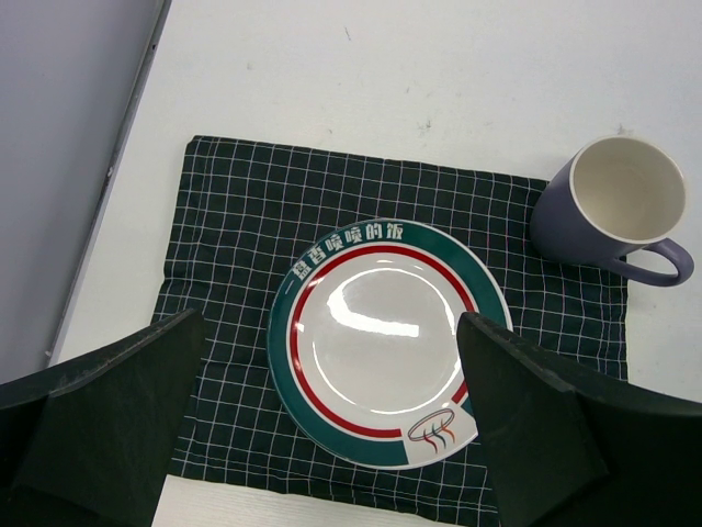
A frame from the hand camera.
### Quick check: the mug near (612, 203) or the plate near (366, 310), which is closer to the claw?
The plate

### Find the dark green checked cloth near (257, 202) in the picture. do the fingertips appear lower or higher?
Lower

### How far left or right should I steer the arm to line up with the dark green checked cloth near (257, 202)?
3.0 in to the left

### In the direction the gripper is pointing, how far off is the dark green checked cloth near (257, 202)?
8.2 in

